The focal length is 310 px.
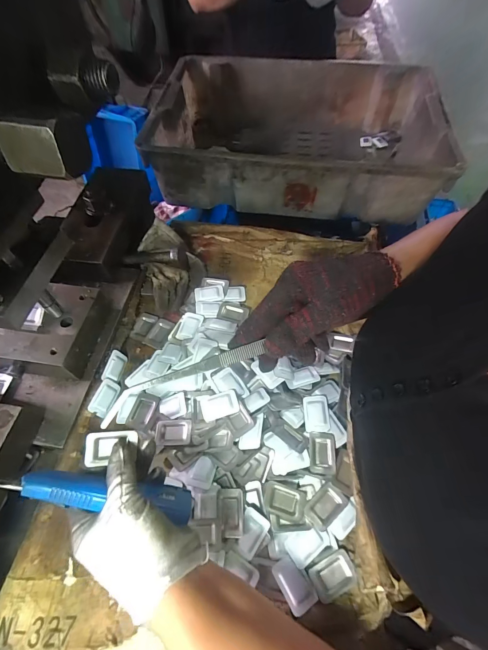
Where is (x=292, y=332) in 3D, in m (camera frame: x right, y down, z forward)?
(0.044, 0.007, 0.278)

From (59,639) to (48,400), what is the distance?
0.21m

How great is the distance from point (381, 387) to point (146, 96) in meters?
1.61

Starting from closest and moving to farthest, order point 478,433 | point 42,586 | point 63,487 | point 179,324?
point 478,433, point 63,487, point 42,586, point 179,324

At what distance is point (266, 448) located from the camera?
0.32 m

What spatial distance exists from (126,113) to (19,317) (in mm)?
1397

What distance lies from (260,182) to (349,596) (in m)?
0.60

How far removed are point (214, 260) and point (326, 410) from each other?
273 mm

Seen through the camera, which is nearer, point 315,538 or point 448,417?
point 448,417

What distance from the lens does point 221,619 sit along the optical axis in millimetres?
194

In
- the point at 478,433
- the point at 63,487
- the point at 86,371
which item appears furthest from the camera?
the point at 86,371

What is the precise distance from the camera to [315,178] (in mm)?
560

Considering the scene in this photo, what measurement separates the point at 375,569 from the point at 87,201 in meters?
0.52

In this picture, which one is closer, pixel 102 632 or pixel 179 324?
pixel 102 632

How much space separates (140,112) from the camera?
134.2 cm

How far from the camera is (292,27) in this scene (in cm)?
69.2

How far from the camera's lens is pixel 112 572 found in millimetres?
202

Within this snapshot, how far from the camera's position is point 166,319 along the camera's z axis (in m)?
0.42

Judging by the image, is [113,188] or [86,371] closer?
[86,371]

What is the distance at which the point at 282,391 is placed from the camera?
13.92 inches

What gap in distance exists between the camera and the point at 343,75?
0.72 metres

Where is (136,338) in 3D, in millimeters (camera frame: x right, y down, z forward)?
(-141, 18, 405)

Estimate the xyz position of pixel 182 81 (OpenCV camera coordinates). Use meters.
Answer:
(-0.138, -0.547, 0.689)
